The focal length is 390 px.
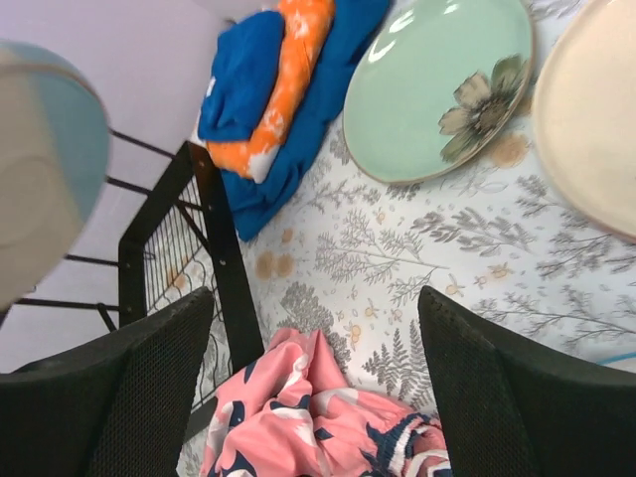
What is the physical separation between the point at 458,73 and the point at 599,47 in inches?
4.42

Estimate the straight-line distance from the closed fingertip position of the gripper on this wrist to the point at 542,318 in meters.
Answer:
0.207

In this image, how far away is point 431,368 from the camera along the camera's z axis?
130 mm

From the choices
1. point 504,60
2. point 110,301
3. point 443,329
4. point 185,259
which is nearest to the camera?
point 443,329

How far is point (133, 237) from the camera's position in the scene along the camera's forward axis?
0.754 m

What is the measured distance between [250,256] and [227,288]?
0.078 m

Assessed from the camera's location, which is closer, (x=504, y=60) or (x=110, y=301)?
(x=504, y=60)

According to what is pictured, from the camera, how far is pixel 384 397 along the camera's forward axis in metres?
0.332

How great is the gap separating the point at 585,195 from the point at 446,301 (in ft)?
0.658

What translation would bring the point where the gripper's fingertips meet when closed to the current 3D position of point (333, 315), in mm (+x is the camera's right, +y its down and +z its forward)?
(17, 58, 266)

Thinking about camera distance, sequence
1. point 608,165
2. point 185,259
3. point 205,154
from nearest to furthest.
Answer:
point 608,165
point 205,154
point 185,259

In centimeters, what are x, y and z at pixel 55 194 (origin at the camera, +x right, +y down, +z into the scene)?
(-19.3, -3.6, 28.3)

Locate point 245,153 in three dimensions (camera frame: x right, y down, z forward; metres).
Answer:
(-0.093, -0.115, 0.500)

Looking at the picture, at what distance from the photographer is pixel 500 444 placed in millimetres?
81

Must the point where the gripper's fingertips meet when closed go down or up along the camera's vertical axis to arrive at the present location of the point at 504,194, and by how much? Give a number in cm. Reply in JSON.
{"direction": "up", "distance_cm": 5.8}

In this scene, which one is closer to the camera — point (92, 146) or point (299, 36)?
point (92, 146)

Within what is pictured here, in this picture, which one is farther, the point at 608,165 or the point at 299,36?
the point at 299,36

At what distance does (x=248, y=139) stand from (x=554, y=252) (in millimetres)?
363

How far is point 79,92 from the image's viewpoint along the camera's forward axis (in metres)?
0.270

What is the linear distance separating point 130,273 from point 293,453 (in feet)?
1.807

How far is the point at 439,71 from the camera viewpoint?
373mm

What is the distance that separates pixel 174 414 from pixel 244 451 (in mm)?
262

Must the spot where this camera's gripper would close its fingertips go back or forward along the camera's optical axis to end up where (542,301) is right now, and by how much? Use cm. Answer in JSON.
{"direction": "forward", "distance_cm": 12.8}

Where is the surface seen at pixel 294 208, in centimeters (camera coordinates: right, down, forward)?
(-3.0, -4.4, 50.1)

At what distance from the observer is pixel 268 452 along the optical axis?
335 millimetres

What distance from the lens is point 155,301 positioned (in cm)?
74.0

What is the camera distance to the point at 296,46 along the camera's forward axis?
46.2 cm
